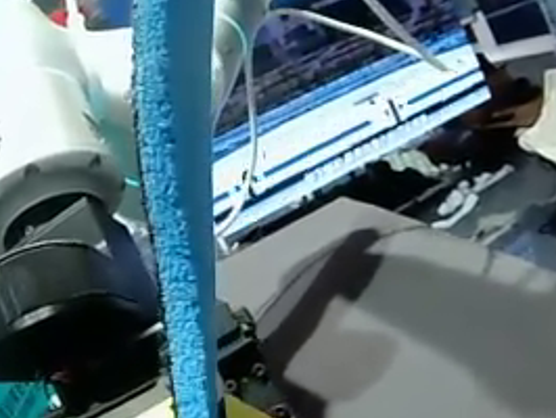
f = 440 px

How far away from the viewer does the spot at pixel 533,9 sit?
3.784 m
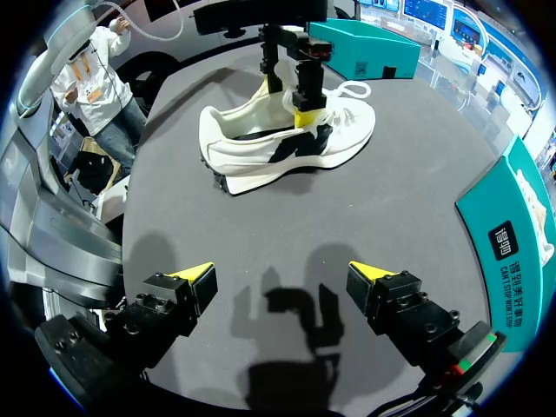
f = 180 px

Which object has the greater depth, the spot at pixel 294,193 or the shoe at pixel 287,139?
The spot at pixel 294,193
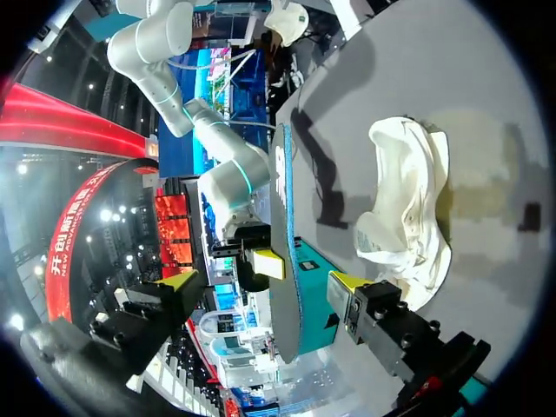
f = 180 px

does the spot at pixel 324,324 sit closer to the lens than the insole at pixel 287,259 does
No
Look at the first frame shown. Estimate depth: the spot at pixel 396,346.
0.404 m
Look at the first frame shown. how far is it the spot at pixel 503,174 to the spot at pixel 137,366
2.856 m
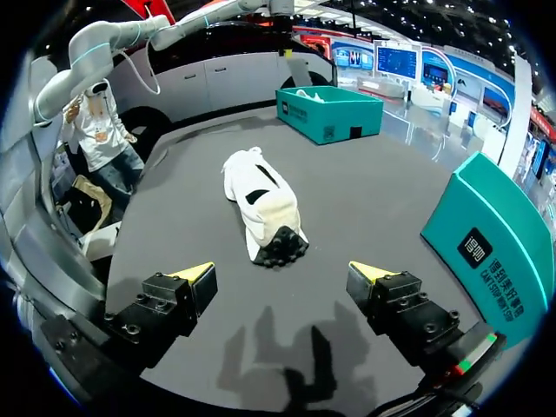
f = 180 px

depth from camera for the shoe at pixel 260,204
0.207 m
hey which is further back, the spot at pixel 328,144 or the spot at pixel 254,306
The spot at pixel 328,144
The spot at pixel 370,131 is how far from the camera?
0.600 m
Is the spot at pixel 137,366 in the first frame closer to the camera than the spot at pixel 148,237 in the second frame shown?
Yes
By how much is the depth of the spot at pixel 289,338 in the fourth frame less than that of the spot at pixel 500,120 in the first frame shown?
3.168 m
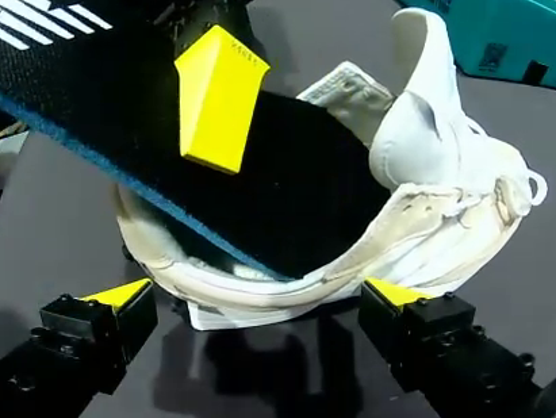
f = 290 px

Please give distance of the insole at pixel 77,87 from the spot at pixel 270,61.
0.298 m
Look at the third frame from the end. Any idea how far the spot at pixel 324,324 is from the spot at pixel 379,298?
0.511 m
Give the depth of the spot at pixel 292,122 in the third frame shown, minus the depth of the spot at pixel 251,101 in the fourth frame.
-1.695 m
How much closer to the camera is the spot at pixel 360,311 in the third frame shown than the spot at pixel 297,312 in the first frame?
0.498 m
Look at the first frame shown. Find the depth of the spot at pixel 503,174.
2.589 m
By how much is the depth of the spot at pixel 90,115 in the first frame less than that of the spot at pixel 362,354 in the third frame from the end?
0.094 m
